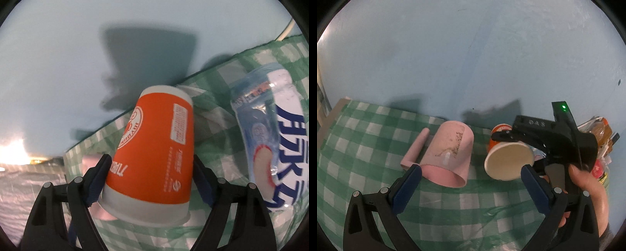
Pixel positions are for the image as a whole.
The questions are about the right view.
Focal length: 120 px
The camera sees the pink mug at <448, 152> at a depth of 0.16 m.
From the viewpoint of this photo, pixel <458, 117> is 0.30 m away.
The pale blue wall at <471, 67> is at a depth of 0.20 m.
The camera sees the green checked tablecloth at <452, 203> at a depth of 0.17 m.
The distance from the camera to pixel <472, 135> comes out to 0.21 m.
The picture puts pixel <463, 69> at a depth of 0.20 m.
